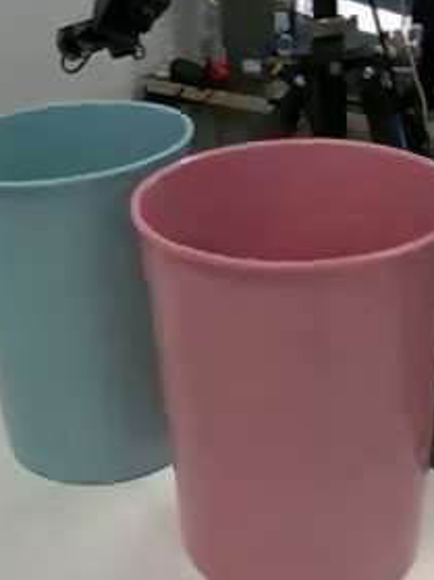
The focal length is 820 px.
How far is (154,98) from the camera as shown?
6.868 feet

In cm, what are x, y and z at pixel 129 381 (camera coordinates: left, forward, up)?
(5.6, 52.2, -5.9)

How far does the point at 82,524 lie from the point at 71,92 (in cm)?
156.3

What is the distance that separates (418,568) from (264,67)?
1730 mm

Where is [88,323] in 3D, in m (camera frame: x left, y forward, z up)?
(0.078, 0.494, -0.021)

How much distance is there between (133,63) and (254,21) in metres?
0.310

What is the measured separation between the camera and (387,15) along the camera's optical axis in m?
1.923

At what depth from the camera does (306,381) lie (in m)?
0.369

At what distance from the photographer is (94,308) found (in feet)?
1.606

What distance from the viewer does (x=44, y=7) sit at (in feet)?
5.983

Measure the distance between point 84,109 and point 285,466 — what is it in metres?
0.312

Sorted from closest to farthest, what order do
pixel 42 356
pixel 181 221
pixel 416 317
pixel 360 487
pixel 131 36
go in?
pixel 416 317 → pixel 360 487 → pixel 181 221 → pixel 42 356 → pixel 131 36

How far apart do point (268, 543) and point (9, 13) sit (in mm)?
1585

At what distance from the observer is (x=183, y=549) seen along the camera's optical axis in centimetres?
49.5

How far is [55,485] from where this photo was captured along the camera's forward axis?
55.5cm

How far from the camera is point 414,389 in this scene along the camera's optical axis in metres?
0.395

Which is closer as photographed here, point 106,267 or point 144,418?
point 106,267

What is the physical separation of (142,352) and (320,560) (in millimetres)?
171

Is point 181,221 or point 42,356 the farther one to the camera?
point 42,356

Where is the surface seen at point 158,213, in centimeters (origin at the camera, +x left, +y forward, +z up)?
(3.1, 43.7, 4.0)

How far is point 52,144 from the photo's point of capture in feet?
1.931

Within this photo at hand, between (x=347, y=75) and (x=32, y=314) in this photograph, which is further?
(x=347, y=75)

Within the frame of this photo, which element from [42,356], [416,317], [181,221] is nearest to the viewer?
[416,317]
